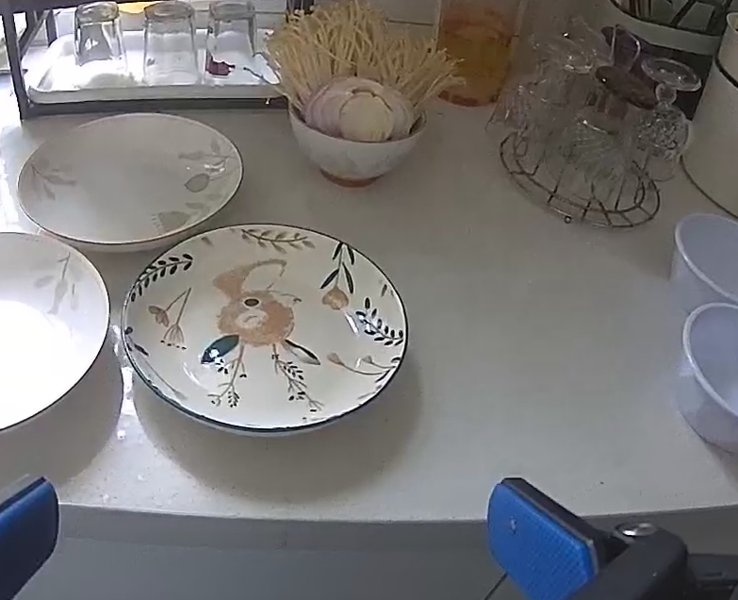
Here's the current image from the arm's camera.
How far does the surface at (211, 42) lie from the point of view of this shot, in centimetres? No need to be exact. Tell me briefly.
The z-distance from the camera to the surface at (211, 42) is 68 centimetres.

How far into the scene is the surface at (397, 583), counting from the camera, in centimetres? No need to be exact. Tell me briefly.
Relative to the camera, the surface at (397, 583) sits at a depth of 47 centimetres.

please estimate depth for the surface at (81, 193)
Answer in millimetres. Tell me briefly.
The depth of the surface at (81, 193) is 548 millimetres.

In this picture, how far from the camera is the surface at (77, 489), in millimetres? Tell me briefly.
The z-distance from the camera to the surface at (77, 489) is 368 millimetres.

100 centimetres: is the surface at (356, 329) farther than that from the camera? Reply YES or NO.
NO

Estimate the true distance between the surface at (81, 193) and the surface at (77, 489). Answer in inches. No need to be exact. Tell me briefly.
The estimated distance from the surface at (77, 489) to the surface at (81, 193) is 11 inches.

